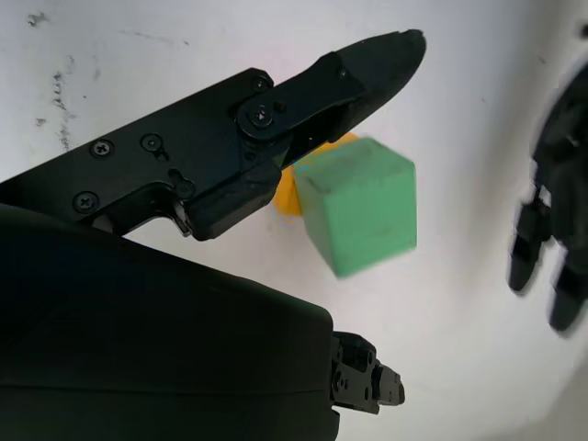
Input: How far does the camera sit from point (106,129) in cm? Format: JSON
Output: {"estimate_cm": 24.5}
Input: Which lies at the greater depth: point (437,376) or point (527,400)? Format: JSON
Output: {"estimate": "point (527,400)"}
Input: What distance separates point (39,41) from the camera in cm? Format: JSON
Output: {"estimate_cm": 21.1}
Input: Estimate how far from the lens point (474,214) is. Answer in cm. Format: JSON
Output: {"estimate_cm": 41.4}
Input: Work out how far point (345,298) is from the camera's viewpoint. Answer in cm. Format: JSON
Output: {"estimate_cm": 40.9}
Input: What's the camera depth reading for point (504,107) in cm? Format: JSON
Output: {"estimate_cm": 35.0}
